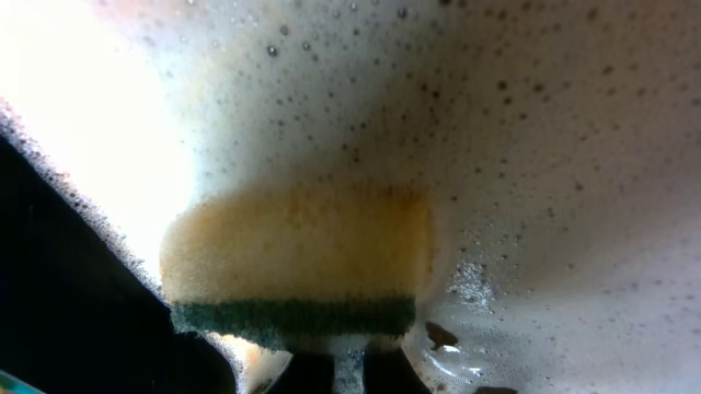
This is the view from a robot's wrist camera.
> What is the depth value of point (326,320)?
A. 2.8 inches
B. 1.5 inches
A
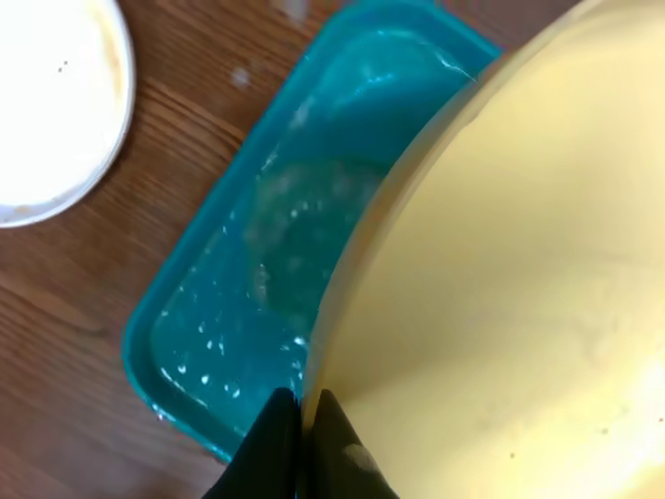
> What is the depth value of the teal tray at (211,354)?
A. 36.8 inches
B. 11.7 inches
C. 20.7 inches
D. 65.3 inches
B
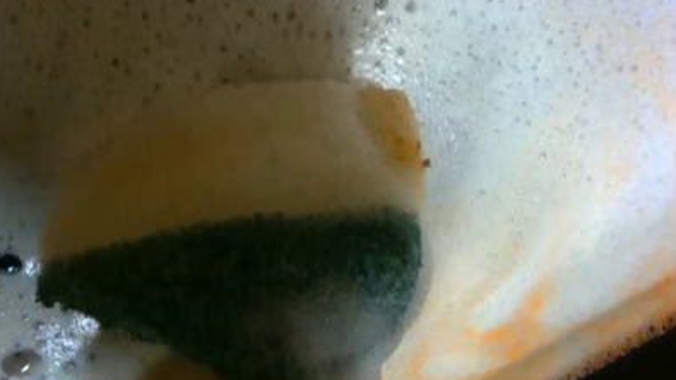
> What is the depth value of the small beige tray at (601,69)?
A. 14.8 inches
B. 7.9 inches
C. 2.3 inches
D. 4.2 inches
D
